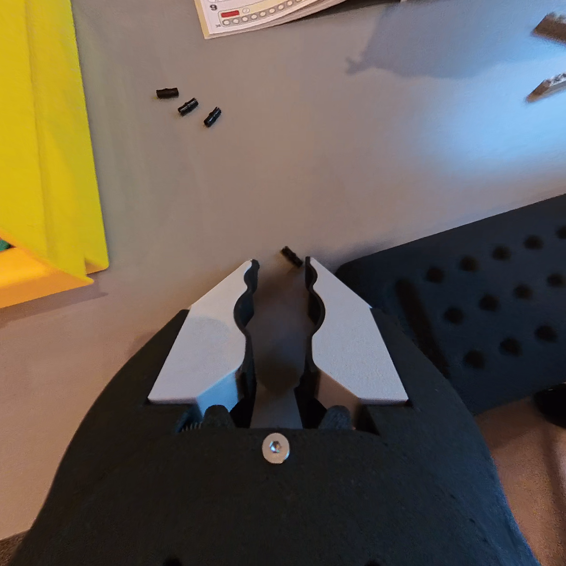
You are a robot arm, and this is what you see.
Q1. Distance from point x=133, y=374 to point x=362, y=543? Give it in inches.
A1. 2.6 inches

Q2. Determine whether point x=553, y=401 is positioned farther from the camera than point x=133, y=374. Write 1 for yes and 0 for no.
A2. 1

Q3. From the camera's viewpoint, is point x=319, y=76 closer in than point x=126, y=360? Write 1 for yes and 0 for no.
A3. 0

Q4. the depth at point x=362, y=543? Give it in inches.
A4. 1.5 inches

Q5. Checking: how far is point x=318, y=62 from my camera right now? Give it in inches.
A5. 7.8 inches

